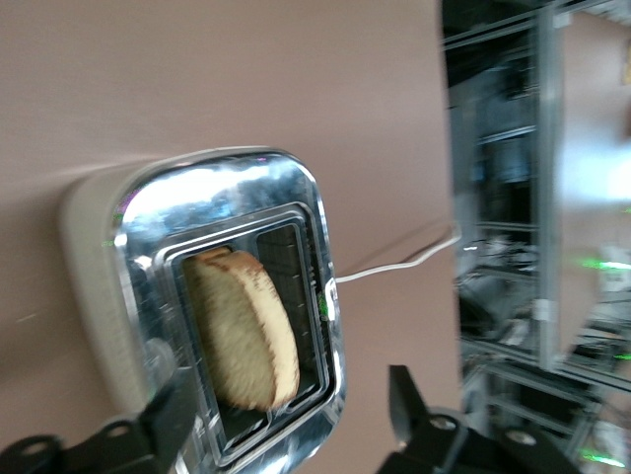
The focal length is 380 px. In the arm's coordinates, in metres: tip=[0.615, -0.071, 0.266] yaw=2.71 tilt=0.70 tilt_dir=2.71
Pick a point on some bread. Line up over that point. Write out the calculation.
Bread: at (248, 343)
Going straight down, the gripper lands at: (199, 323)
Offset right in the image ≈ 0.015 m
Offset up in the image ≈ -0.007 m
Image right, in the arm's axes = (cos(yaw), sin(yaw)) = (cos(2.71), sin(2.71)) = (-0.908, 0.418)
Image up, in the arm's axes = (-sin(yaw), cos(yaw)) = (-0.418, -0.908)
Move = offset right × image right + offset up × image up = 0.015 × (-0.908, 0.418) + (-0.007) × (-0.418, -0.908) = (-0.011, 0.013) m
New position = tip + move = (0.615, -0.071) + (-0.011, 0.013) = (0.604, -0.058) m
Length of the move = √((-0.011)² + 0.013²) = 0.017 m
Already lined up (within 0.02 m)? 0.017 < 0.02, so yes
